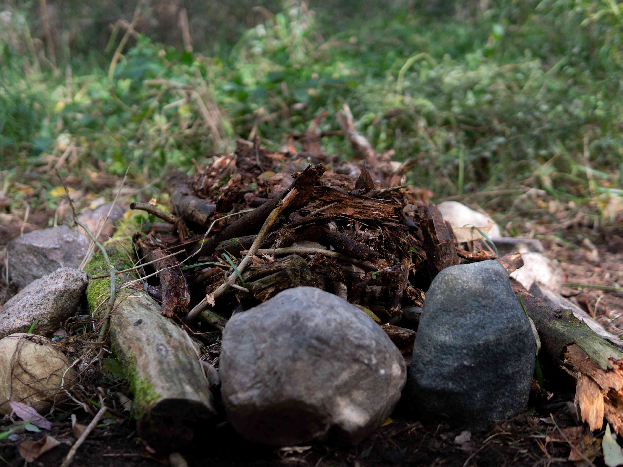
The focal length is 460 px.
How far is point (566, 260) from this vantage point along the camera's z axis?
12.1 ft

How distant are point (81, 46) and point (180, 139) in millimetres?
4691

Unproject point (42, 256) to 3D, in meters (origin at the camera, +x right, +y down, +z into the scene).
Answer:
(-1.73, 0.15, 2.99)

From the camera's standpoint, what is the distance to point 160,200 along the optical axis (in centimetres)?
395

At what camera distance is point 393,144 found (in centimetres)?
495

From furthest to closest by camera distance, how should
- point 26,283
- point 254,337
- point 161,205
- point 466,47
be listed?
1. point 466,47
2. point 161,205
3. point 26,283
4. point 254,337

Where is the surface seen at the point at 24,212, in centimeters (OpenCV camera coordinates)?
(-256, -19, 415)

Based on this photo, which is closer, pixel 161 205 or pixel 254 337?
pixel 254 337

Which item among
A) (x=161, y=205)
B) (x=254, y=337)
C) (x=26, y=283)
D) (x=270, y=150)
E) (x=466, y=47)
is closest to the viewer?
(x=254, y=337)

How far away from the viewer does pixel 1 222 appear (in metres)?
3.94

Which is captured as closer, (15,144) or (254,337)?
(254,337)

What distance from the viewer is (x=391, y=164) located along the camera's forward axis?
13.3 feet

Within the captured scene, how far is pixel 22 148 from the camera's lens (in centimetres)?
482

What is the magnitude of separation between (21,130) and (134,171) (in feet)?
4.26

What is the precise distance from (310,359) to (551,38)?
5.75 m

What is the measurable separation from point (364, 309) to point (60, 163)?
155 inches

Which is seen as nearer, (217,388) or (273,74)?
(217,388)

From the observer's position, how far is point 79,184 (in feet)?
15.2

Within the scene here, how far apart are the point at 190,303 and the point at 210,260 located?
0.25 meters

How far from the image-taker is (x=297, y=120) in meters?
5.21

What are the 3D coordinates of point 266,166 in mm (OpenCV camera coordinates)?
(-328, -494, 3396)

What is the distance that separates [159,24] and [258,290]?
7.85m

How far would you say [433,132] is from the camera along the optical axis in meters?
4.92
